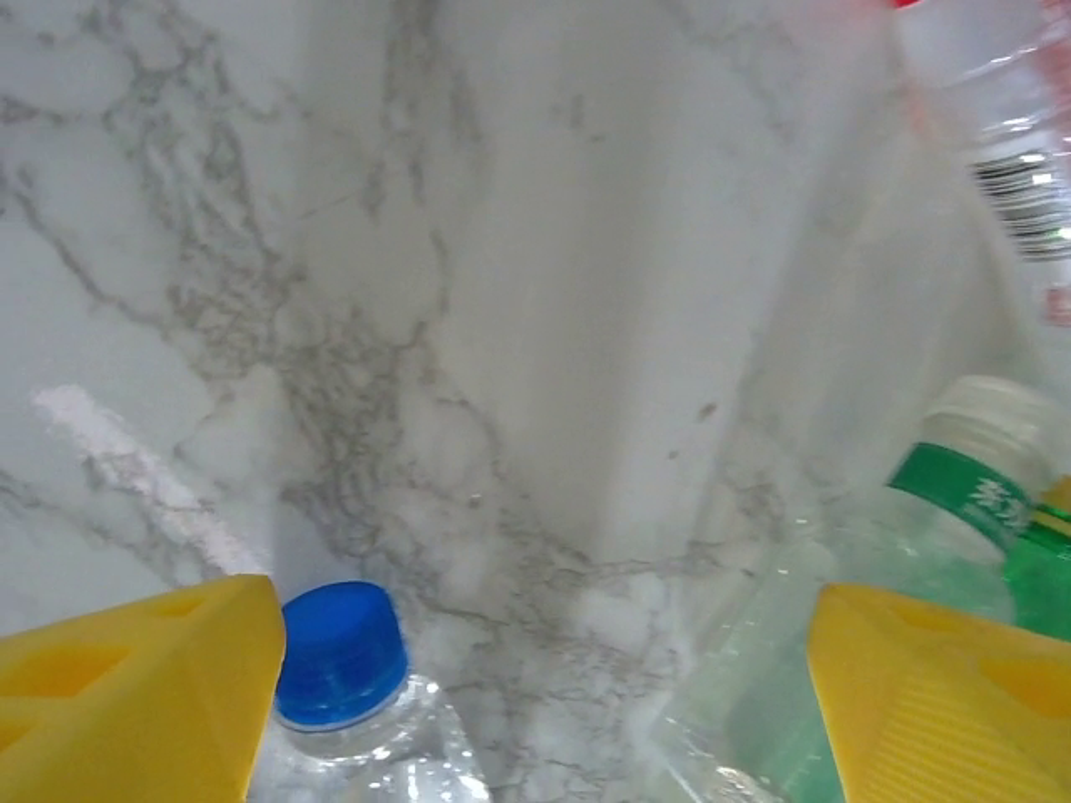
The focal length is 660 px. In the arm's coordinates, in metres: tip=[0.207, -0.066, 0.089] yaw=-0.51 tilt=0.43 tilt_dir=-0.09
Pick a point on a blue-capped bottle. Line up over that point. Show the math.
Blue-capped bottle: at (340, 656)
Going straight down, the gripper lands at: (420, 418)
Gap right in the image ≈ -0.027 m
Gap up in the image ≈ -0.038 m
Image right, in the arm's axes = (cos(yaw), sin(yaw)) = (cos(-0.51), sin(-0.51)) = (0.873, -0.488)
Image up, in the arm's axes = (-sin(yaw), cos(yaw)) = (0.488, 0.873)
Move = gap right * image right + gap up * image up = -0.027 * (0.873, -0.488) + (-0.038) * (0.488, 0.873) = (-0.042, -0.020) m
Goal = tip + move = (0.207, -0.066) + (-0.042, -0.020) = (0.165, -0.086) m
Distance to move = sqrt((-0.042)^2 + (-0.020)^2) = 0.047 m
Lined up before moving (within 0.02 m)? 0.047 >= 0.02, so no
